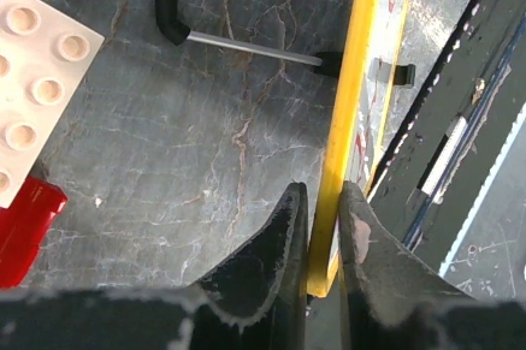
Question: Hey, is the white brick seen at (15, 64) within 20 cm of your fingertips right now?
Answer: Yes.

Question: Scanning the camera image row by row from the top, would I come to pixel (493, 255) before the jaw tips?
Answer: No.

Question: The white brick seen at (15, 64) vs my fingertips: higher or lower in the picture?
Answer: Higher.

